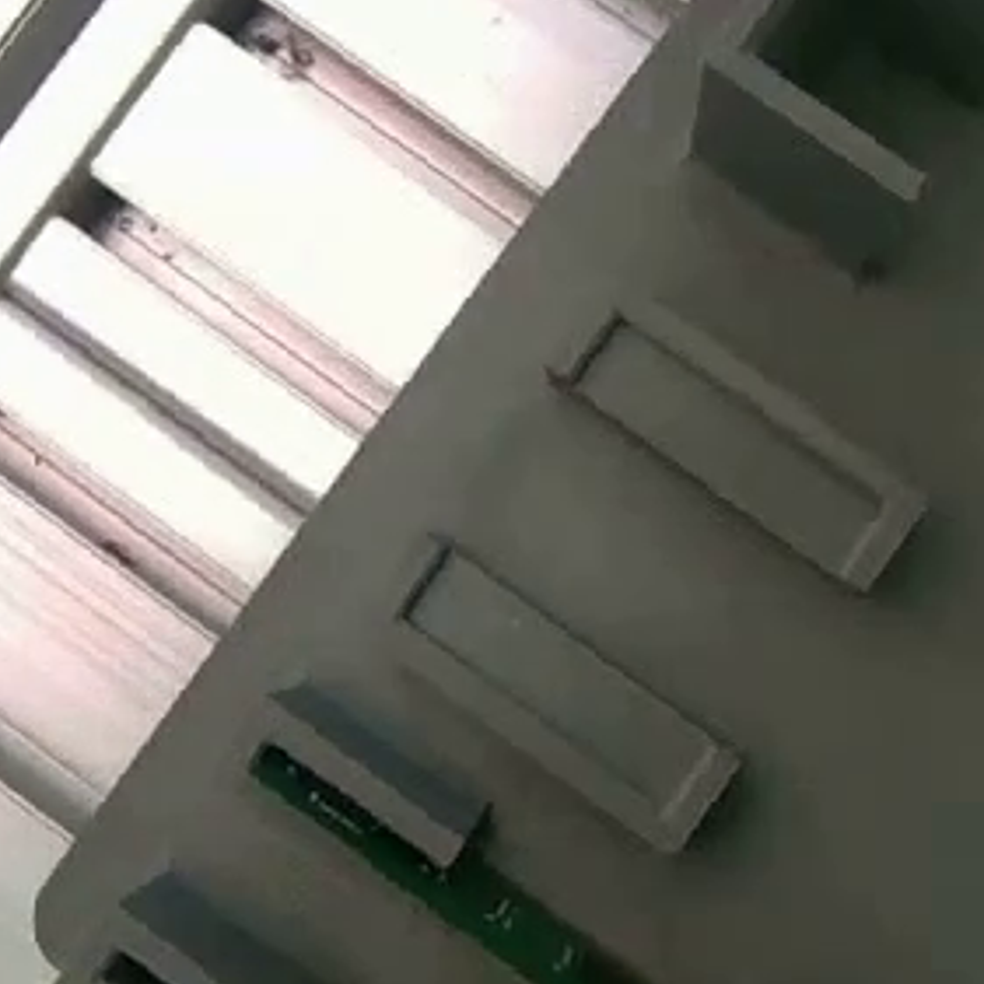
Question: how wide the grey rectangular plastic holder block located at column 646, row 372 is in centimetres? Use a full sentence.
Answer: The physical width of the grey rectangular plastic holder block located at column 646, row 372 comes out to 1.8 cm.

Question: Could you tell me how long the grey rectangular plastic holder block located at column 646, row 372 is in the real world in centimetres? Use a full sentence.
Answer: In real life, the grey rectangular plastic holder block located at column 646, row 372 is about 5.5 cm long.

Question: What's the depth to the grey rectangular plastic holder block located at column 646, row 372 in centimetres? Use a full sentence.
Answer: The distance from the camera to the grey rectangular plastic holder block located at column 646, row 372 is 20.6 cm.

